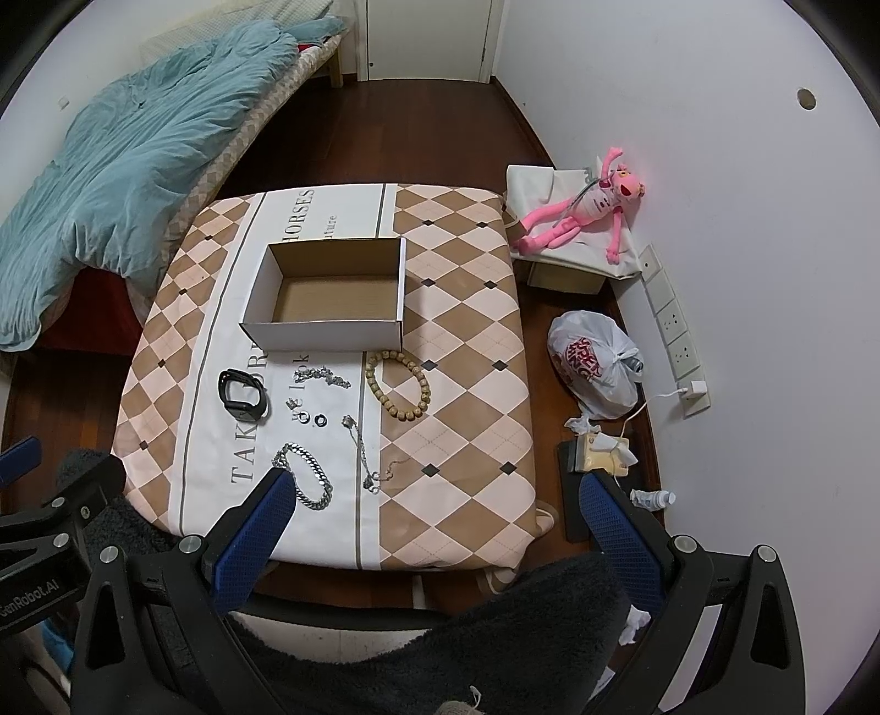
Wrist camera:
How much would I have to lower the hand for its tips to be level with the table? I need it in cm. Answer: 22.6 cm.
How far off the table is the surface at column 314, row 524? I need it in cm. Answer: 0.0 cm.
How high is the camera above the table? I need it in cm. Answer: 35.9 cm.
